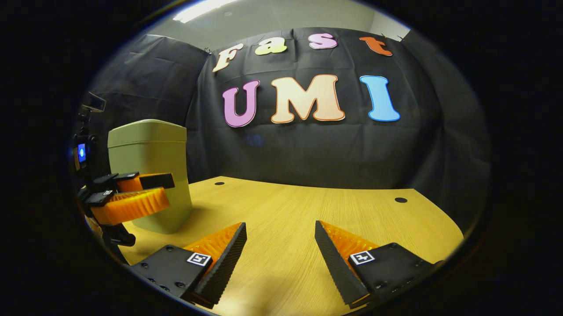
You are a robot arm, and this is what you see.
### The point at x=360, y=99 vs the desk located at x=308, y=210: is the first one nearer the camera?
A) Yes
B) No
B)

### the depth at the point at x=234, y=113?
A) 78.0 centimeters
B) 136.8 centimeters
A)

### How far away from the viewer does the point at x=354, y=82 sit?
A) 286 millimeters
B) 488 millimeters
B)

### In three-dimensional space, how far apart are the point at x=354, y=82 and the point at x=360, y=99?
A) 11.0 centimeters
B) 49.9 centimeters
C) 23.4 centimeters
A)

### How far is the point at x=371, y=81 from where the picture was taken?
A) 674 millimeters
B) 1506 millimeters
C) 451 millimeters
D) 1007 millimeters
C)

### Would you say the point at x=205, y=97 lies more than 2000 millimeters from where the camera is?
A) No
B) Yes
A)

